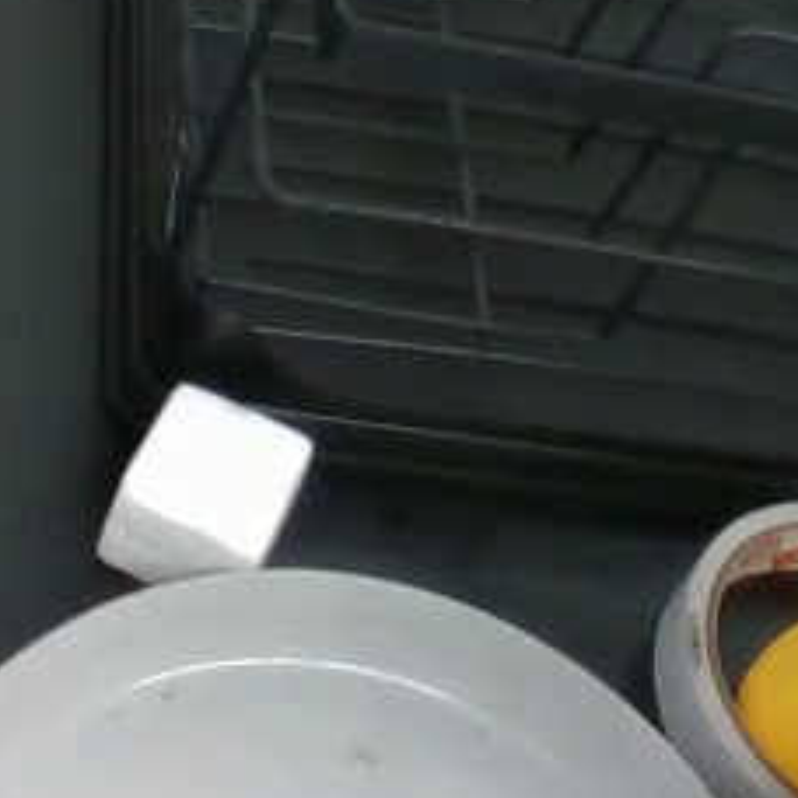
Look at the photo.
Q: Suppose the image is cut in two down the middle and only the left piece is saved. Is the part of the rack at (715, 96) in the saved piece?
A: No
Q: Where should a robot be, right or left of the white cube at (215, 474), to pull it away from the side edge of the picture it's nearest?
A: Right
